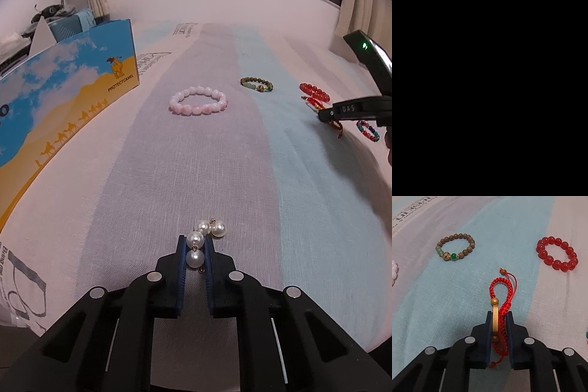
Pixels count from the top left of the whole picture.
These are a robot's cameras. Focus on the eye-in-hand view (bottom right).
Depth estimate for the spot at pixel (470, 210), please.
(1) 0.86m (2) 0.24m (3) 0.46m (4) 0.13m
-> 2
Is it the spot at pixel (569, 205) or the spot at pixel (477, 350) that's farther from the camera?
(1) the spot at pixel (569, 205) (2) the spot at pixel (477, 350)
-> 1
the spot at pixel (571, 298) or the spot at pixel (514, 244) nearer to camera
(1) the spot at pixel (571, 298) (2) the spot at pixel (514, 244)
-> 1
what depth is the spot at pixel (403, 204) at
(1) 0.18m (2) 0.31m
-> 2
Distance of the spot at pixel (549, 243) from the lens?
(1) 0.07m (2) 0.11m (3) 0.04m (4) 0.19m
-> 4
